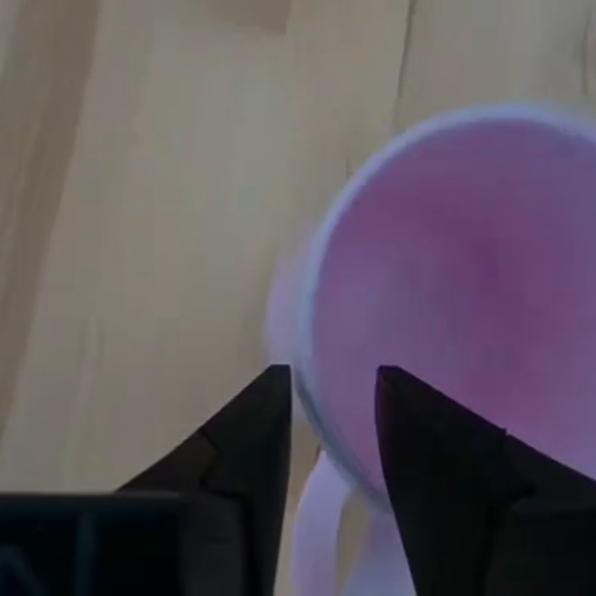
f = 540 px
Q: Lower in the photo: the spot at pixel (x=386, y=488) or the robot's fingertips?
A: the spot at pixel (x=386, y=488)
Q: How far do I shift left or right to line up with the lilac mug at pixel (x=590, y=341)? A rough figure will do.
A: 6 centimeters right
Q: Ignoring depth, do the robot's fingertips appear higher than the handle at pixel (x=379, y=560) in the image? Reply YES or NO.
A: YES
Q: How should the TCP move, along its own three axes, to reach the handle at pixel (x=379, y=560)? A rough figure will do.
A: 2 centimeters right / 9 centimeters down / 5 centimeters forward
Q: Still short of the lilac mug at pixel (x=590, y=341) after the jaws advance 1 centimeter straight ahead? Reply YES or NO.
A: YES
